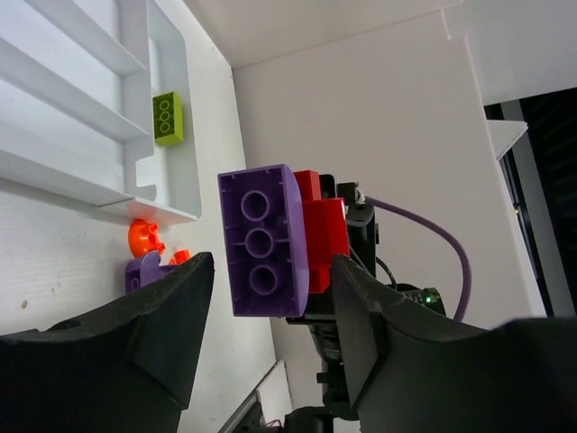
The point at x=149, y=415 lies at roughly 0.083 m from the camera.
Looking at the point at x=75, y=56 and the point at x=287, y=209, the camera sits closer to the point at x=287, y=209.
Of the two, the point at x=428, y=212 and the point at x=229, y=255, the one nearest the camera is the point at x=229, y=255.
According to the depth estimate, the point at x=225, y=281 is 0.585 m from the camera.
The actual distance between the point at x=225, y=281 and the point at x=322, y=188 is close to 0.306 m.
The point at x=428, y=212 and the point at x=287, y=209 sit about 0.691 m from each other.
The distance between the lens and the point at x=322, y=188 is 0.346 m.
